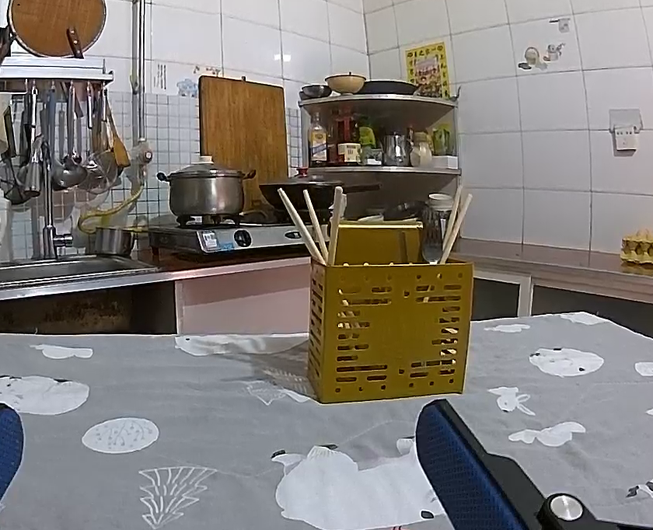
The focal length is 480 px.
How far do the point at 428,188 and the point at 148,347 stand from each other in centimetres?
196.2

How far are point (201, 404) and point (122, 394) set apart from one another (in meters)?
0.08

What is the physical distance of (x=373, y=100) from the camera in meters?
2.08

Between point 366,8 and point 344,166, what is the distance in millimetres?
1094

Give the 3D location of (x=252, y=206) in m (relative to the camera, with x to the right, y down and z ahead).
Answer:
(-0.298, -0.239, 1.930)

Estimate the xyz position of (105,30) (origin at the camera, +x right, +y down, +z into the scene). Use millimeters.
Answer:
(-776, -888, 1497)

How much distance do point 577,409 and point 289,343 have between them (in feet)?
1.14

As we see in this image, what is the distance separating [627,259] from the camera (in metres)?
1.43

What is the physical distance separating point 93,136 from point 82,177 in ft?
0.56

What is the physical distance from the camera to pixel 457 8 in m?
2.07

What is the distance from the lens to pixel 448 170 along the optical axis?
2157mm

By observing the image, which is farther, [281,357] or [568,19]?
[568,19]

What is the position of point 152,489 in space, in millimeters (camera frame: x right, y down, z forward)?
(-106, 147, 271)

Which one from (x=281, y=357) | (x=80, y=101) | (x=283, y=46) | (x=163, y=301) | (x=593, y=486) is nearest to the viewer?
(x=593, y=486)

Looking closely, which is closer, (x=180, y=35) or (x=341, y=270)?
(x=341, y=270)

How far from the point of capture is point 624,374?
484 mm

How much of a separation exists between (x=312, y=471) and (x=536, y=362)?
13.45 inches

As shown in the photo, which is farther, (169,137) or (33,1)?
(169,137)

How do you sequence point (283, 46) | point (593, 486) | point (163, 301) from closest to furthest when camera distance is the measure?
point (593, 486) → point (163, 301) → point (283, 46)

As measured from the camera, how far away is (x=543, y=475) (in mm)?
304

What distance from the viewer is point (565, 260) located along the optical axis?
4.911 feet

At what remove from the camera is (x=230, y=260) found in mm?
1328

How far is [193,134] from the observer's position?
1806 mm
